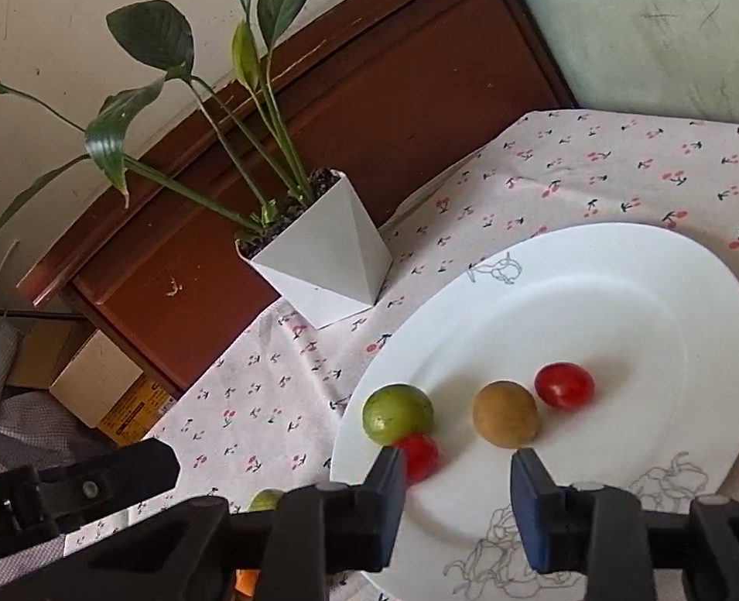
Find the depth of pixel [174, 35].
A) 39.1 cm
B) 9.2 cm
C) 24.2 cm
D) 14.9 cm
A)
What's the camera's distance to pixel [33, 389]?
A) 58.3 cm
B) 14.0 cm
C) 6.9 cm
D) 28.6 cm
A)
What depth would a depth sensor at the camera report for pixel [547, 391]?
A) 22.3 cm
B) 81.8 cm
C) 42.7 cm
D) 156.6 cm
A)
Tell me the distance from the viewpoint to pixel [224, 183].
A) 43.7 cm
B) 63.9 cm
A)
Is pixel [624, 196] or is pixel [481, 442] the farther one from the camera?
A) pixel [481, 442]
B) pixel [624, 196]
B)
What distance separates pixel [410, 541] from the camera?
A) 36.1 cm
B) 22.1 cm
B)
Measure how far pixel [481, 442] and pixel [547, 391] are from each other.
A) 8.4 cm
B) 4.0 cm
B)
